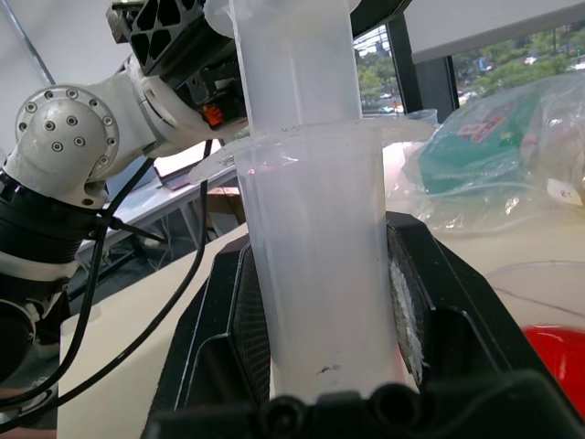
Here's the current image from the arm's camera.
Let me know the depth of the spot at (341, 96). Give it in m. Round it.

Estimated at 0.08 m.

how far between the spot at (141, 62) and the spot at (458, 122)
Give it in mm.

That's roughly 477 mm.

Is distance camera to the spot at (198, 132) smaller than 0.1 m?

No

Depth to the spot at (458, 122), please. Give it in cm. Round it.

Close to 50 cm.

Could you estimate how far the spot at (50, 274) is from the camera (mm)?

The spot at (50, 274) sits about 218 mm away.

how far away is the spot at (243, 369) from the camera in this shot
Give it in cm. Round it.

Approximately 6 cm.

